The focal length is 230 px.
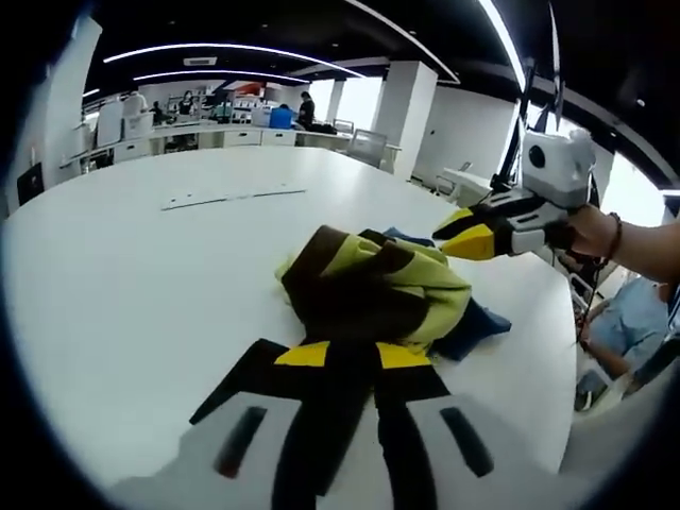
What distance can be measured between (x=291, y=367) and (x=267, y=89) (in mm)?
6178

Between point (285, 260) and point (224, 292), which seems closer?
point (224, 292)

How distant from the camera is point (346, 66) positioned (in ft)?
14.73

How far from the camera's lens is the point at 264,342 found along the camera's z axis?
0.14 m

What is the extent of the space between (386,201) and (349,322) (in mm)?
411

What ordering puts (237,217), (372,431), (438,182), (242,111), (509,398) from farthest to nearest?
(242,111) → (438,182) → (237,217) → (509,398) → (372,431)

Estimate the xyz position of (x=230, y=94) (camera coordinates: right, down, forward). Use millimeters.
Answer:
(-2934, -3831, 3901)

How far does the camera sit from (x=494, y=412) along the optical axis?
11.8 centimetres

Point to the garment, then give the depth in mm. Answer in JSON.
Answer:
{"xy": [373, 290], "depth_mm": 135}

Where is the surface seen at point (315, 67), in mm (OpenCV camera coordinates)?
(-1028, -5368, 4896)

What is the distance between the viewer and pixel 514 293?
27.9cm

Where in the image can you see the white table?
[137,276]

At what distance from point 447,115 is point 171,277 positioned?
216.48 inches

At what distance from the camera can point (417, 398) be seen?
6.9 centimetres

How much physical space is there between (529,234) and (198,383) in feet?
0.87

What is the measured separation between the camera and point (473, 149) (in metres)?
3.91

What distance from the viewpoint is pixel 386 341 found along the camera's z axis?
0.13m

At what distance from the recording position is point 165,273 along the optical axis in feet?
0.56

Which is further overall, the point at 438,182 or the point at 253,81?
the point at 253,81
